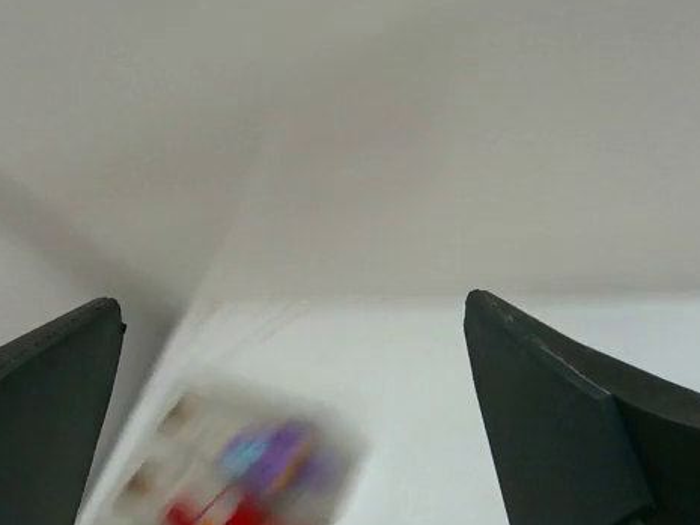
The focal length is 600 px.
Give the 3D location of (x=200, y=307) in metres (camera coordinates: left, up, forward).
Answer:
(0.208, -0.063, 0.823)

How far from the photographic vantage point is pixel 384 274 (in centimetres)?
58.9

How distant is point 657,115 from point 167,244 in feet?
1.747

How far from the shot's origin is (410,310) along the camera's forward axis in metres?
0.601

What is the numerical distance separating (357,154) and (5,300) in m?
0.550

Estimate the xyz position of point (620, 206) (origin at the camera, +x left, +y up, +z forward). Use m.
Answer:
(-0.178, 0.037, 0.400)

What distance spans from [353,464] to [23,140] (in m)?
0.453

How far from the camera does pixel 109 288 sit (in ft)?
2.794

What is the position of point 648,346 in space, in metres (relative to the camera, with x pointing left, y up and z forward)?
(-0.217, -0.061, 0.449)

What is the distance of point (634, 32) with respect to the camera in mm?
289

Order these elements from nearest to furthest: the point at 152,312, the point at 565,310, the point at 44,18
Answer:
the point at 44,18 → the point at 565,310 → the point at 152,312

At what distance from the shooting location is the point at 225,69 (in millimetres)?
399

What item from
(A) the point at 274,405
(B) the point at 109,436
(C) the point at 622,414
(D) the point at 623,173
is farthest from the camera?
(B) the point at 109,436

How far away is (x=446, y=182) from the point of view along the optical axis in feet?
1.420

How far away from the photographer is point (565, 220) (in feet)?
1.413

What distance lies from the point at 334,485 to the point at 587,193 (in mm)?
312

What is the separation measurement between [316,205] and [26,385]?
42.2cm

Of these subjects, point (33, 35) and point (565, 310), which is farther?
point (565, 310)

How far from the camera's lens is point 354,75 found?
14.49 inches

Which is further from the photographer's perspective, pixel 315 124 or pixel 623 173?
pixel 315 124

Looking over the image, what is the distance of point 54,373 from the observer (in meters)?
0.109

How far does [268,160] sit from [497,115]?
7.64 inches

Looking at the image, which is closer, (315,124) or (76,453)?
(76,453)
